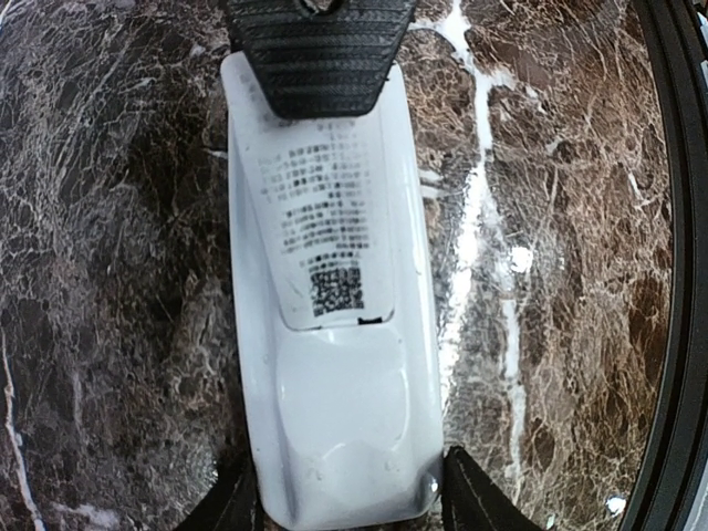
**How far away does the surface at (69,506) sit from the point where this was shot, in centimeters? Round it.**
Roughly 9 cm

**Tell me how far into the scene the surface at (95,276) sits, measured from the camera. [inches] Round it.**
Roughly 4 in

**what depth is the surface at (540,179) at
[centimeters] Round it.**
Roughly 11 cm

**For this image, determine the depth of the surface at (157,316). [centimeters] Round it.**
Roughly 10 cm

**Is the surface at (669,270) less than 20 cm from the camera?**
Yes

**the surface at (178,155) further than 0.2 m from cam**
No

